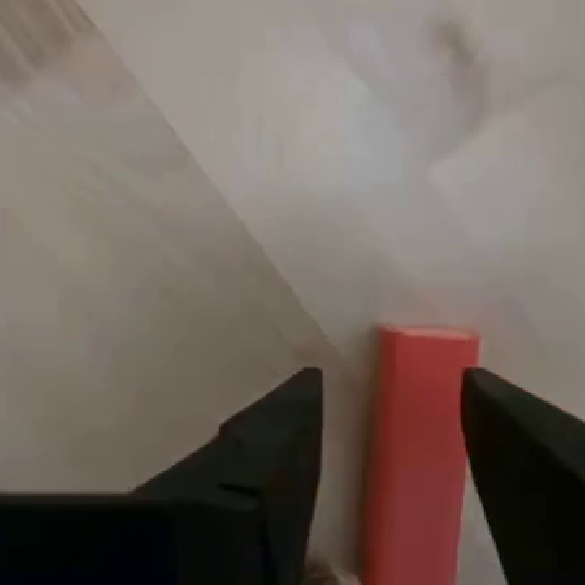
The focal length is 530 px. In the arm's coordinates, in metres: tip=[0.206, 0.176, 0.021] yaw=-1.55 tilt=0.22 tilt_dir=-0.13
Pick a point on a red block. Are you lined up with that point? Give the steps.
Red block: at (416, 447)
Spot straight below the gripper: (386, 358)
Error right in the picture: about 0.008 m
Error up in the picture: about -0.023 m
Picture right, in the arm's axes = (cos(yaw), sin(yaw)) = (cos(-1.55), sin(-1.55)) = (0.021, -1.000)
Picture up, in the arm's axes = (-sin(yaw), cos(yaw)) = (1.000, 0.021)
Move = error right * picture right + error up * picture up = 0.008 * (0.021, -1.000) + (-0.023) * (1.000, 0.021) = (-0.023, -0.008) m
Goal = tip + move = (0.206, 0.176) + (-0.023, -0.008) = (0.183, 0.168) m
Length of the move = sqrt((-0.023)^2 + (-0.008)^2) = 0.024 m
Lined up (within 0.02 m)? 0.024 >= 0.02, so no
